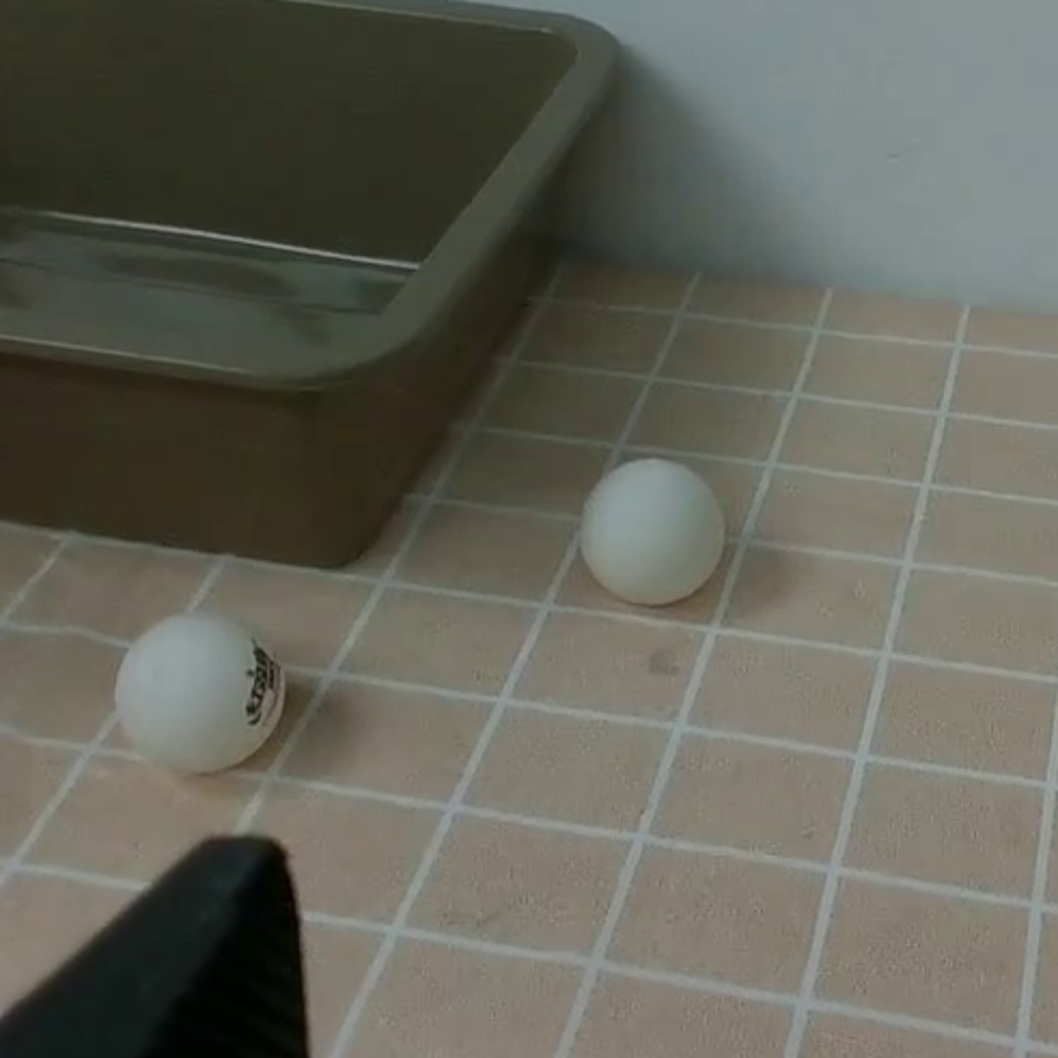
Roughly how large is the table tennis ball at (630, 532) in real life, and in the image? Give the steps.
Real span: about 3.9 cm
Edge pixels: (580, 532), (725, 532)
Span in the image = 725 - 580 = 145 px
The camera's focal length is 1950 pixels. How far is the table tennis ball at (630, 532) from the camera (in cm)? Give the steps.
Distance = focal length * real span / span in the image = 1950 * 3.9 / 145 = 52.4 cm
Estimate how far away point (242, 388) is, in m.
0.495
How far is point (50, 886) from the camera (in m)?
0.462
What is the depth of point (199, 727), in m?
0.472
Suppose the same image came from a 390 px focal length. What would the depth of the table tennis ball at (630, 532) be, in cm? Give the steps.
Distance = focal length * real span / span in the image = 390 * 3.9 / 145 = 10.5 cm
